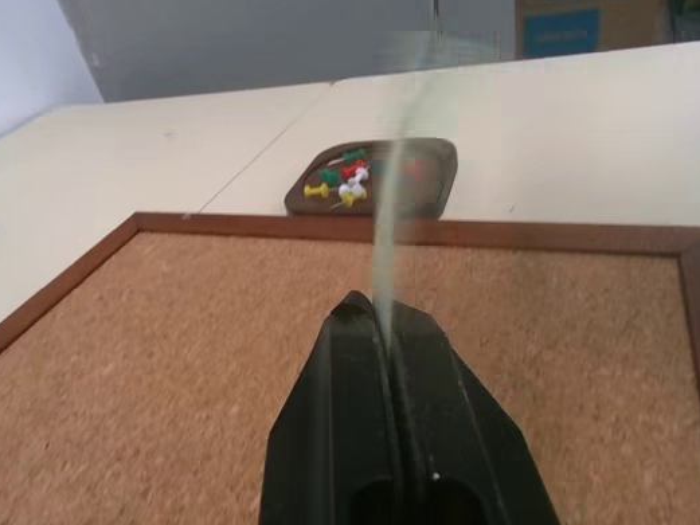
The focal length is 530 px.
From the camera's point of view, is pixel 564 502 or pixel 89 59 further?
pixel 89 59

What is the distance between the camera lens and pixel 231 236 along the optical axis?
26.9 centimetres

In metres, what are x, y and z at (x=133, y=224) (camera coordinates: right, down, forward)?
(-0.124, -0.021, 0.299)

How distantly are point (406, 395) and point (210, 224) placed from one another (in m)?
0.23

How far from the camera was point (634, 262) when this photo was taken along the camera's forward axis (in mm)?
196

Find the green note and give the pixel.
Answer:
(392, 207)

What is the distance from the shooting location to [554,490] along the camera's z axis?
13.1cm

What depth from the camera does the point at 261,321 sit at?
0.21m

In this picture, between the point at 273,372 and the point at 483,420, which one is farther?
the point at 273,372

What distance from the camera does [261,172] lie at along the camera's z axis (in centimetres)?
36.8

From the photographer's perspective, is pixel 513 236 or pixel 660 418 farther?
pixel 513 236

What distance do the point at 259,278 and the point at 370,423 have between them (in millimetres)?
175

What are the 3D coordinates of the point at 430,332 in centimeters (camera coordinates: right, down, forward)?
(1.2, 1.1, 7.9)

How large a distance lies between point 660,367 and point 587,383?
0.02 metres

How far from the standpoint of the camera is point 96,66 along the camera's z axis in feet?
2.42

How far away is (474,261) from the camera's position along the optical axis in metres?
0.21

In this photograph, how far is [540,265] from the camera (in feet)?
0.67

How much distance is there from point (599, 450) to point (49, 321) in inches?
8.95

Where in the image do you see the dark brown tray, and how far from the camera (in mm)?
(430, 187), 282 mm
